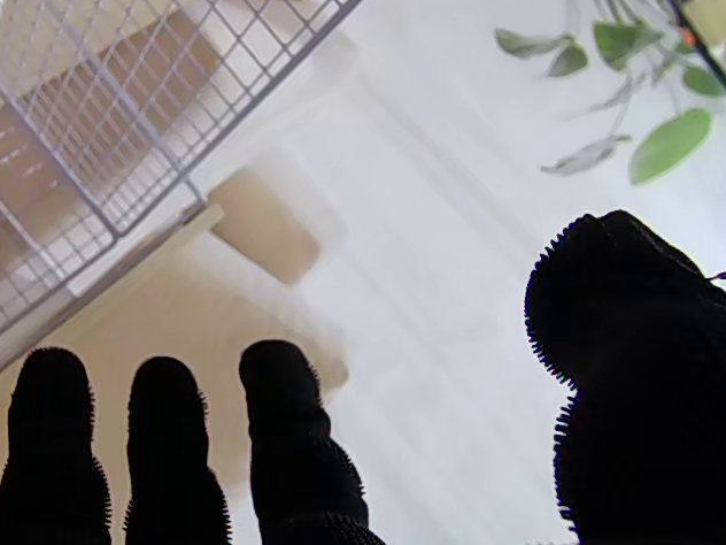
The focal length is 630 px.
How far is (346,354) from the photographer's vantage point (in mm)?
633

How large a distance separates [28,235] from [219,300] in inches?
7.09

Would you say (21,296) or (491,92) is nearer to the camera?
(21,296)

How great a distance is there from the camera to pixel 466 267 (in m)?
0.757

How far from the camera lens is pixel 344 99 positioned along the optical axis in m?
0.719

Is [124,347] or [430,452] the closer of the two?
[124,347]

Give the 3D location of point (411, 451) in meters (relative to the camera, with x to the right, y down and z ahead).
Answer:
(0.043, 0.174, 0.649)

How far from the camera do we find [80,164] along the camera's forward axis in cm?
51.1

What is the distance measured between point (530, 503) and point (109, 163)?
55.2cm

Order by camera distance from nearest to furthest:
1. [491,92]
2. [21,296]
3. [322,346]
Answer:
[21,296] < [322,346] < [491,92]

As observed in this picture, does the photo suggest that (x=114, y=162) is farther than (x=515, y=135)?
No

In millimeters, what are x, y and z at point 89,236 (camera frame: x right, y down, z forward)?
(-232, -30, 501)

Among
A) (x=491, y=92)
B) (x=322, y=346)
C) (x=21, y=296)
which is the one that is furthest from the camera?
(x=491, y=92)

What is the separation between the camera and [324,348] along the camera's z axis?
62.2 centimetres

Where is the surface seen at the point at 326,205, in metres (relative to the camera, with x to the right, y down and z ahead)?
(-0.040, -0.071, 0.667)

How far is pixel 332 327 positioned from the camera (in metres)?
0.632

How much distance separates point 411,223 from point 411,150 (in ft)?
0.306

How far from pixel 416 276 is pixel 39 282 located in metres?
0.395

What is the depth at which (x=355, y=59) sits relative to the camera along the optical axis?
748 mm

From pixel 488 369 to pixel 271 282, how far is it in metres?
0.271

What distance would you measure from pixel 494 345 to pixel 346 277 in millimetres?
197

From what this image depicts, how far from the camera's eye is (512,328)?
0.772 m

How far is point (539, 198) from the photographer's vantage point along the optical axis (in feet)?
2.823
